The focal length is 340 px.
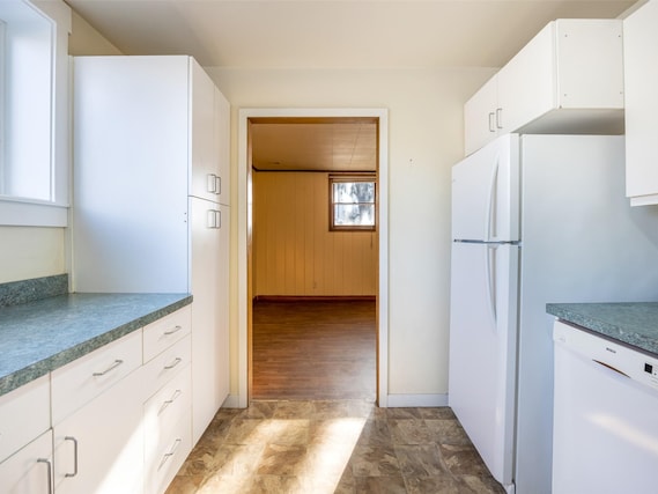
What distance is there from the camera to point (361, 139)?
406cm

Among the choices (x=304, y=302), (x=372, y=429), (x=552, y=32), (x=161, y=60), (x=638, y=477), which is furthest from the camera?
(x=304, y=302)

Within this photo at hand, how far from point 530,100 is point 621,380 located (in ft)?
4.03

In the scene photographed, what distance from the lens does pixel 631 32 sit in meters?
1.36

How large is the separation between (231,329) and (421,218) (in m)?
1.56

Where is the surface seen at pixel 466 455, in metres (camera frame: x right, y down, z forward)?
(0.77, 1.16, 1.90)

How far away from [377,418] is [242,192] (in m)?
1.80

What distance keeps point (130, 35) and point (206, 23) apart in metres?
0.51

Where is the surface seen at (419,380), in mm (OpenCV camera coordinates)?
(642, 948, 2424)

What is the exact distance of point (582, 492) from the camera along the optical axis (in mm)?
1160

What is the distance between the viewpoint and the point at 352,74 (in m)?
2.39

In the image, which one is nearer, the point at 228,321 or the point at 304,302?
the point at 228,321

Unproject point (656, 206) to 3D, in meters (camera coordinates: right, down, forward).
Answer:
(1.44, -0.18, 1.49)

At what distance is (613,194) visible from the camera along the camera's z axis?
1.48 meters

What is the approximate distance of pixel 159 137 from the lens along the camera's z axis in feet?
5.68

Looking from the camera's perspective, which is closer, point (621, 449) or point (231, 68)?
point (621, 449)

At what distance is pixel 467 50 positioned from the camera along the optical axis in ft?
7.04

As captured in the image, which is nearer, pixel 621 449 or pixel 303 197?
pixel 621 449

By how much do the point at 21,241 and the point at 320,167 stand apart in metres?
4.75

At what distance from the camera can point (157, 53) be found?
7.32 feet

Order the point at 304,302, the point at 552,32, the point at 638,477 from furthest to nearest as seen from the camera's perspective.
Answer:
the point at 304,302 → the point at 552,32 → the point at 638,477

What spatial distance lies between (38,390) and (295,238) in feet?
17.8

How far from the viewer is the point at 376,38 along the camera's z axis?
6.60 feet
